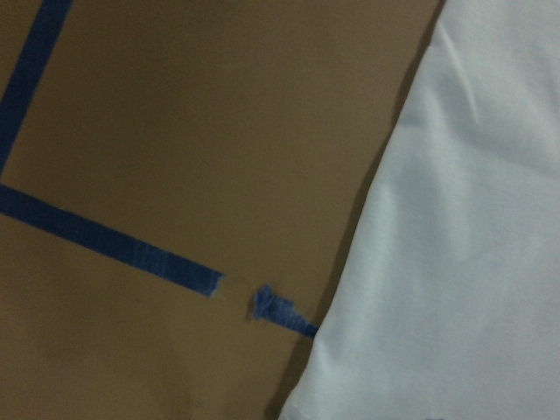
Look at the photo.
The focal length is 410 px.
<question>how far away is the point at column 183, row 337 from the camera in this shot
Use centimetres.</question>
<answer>15.9 cm</answer>
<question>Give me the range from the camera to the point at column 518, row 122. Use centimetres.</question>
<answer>16.2 cm</answer>
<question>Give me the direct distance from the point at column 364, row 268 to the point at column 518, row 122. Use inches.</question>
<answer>3.3 in</answer>
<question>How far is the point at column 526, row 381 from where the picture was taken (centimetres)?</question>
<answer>16.7 cm</answer>
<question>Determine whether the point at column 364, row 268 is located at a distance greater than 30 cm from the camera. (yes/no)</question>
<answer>no</answer>
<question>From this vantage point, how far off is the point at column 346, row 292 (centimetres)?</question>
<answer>16.0 cm</answer>
